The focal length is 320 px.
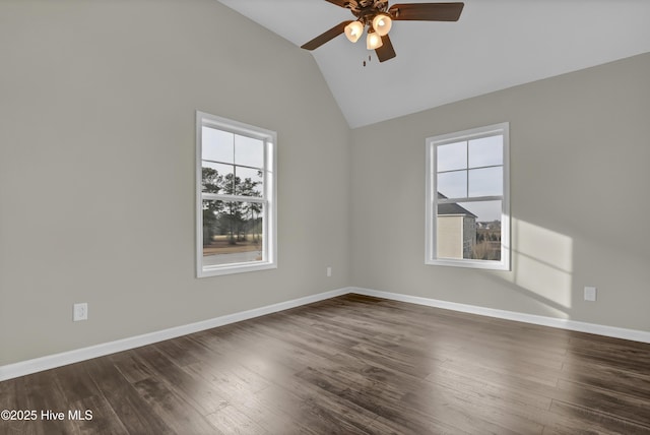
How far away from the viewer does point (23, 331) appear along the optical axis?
2.30 meters

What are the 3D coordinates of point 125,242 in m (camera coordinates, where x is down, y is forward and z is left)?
(0.22, 2.78, 1.75)

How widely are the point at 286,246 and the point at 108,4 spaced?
2957mm

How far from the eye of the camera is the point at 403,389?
6.79 ft

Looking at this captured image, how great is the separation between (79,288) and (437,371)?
2.85 m

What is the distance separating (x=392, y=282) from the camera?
4629 mm

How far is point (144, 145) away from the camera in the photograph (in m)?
2.91

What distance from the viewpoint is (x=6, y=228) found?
88.2 inches

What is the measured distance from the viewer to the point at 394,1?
334 centimetres

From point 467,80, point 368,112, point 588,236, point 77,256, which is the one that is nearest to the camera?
point 77,256

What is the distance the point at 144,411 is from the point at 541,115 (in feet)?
14.3

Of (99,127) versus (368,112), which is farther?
(368,112)

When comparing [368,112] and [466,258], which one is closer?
[466,258]

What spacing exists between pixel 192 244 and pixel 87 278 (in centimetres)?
90

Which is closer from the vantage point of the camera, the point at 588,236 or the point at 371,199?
the point at 588,236

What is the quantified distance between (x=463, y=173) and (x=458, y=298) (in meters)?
1.59

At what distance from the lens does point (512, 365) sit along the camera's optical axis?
244cm

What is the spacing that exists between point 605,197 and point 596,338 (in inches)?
53.4

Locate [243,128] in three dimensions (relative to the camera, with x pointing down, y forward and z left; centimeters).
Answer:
(-103, 368, 95)

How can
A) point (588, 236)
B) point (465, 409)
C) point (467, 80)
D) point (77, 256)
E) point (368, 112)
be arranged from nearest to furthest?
point (465, 409) < point (77, 256) < point (588, 236) < point (467, 80) < point (368, 112)

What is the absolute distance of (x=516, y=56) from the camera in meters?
3.34

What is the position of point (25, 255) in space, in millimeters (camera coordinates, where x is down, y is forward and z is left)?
(278, 2312, 2183)

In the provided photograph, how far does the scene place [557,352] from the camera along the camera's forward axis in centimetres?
268
